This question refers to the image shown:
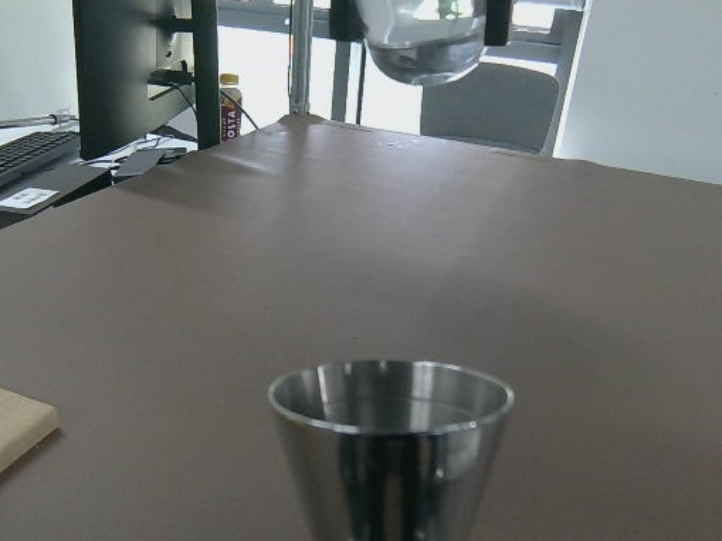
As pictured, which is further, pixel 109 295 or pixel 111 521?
pixel 109 295

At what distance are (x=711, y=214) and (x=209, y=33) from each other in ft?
2.72

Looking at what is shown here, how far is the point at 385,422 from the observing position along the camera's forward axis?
0.498 feet

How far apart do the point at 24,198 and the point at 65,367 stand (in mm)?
515

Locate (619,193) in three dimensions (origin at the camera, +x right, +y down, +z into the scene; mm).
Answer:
(409, -123, 1067)

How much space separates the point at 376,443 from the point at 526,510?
0.34 m

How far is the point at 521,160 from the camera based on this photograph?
1.21 meters

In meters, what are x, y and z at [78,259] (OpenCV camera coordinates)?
(-0.296, -0.011, 0.682)

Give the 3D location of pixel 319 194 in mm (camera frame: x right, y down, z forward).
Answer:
(-59, -109, 945)

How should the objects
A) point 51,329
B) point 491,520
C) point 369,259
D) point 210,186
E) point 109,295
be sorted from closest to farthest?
1. point 491,520
2. point 51,329
3. point 109,295
4. point 369,259
5. point 210,186

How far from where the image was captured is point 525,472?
449 mm

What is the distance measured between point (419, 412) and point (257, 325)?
45.5 centimetres

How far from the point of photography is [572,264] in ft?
2.59

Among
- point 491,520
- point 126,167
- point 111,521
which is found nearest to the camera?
point 111,521

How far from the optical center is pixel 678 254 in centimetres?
84.7

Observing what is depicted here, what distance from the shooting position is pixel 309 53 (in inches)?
53.19

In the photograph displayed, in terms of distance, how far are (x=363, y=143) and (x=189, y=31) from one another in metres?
0.36

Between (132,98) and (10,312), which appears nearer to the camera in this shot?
(10,312)

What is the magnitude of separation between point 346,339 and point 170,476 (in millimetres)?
217

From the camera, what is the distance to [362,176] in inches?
41.00

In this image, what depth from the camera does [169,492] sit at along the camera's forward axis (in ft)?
1.31

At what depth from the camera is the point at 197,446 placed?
43.9cm

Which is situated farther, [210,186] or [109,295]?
[210,186]
